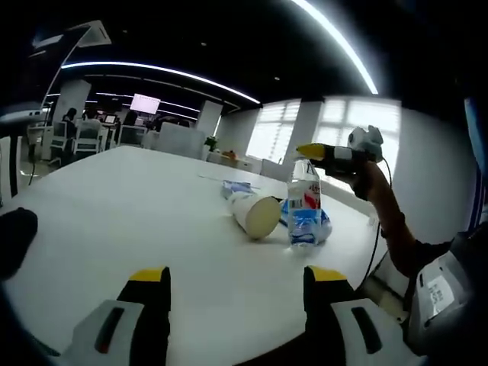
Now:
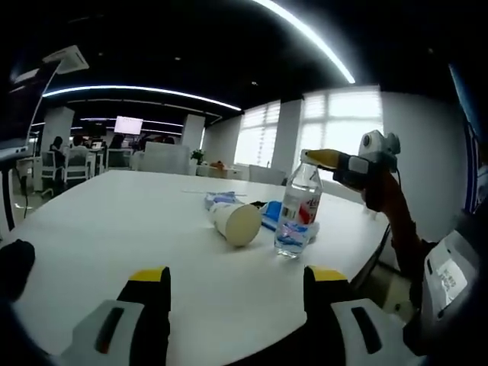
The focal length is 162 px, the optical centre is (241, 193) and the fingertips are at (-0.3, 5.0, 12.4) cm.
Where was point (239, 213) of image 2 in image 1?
[260, 205]
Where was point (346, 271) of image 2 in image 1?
[351, 276]
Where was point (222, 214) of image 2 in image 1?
[241, 204]
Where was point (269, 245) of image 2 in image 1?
[284, 241]
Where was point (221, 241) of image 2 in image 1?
[237, 231]
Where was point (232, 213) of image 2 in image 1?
[253, 204]
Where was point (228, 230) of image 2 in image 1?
[247, 221]
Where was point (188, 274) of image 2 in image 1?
[198, 264]
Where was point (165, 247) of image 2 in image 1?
[178, 232]
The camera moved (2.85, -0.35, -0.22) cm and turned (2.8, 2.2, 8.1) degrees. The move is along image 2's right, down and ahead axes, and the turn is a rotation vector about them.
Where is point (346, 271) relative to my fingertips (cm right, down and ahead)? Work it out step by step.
In image 1: (351, 276)
Lens distortion: too large to triangulate
Depth by eye ≈ 21.0 cm
Right of the camera ≈ 18.0 cm
Down from the camera ≈ 13.5 cm
From the fingertips = (right, down, depth) − fingertips = (18.0, 13.5, 21.0) − (-0.3, 5.0, 12.4) = (18.3, 8.5, 8.6) cm
Would closing now pinch that exact spot? no
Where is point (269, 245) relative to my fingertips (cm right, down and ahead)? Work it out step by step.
In image 1: (284, 241)
Lens distortion: small
Corrected for the turn = (284, 241) rotated by (-2.8, -2.2, -8.1) degrees = (285, 243)
Parallax in x = 285 − 269 = 16 px
Pixels from centre = 285 − 241 = 44 px
Depth = (focal length × move right − pixels from centre × move ahead) / parallax = (162 × 2.85 − 44 × (-0.22)) / 16 = (461.7 − (-9.68)) / 16 = 471.38 / 16 = 29.5 cm
Right of the camera ≈ 5.3 cm
Down from the camera ≈ 10.0 cm
From the fingertips = (right, down, depth) − fingertips = (5.3, 10.0, 29.5) − (-0.3, 5.0, 12.4) = (5.6, 5.0, 17.1) cm
Would closing now pinch that exact spot? no
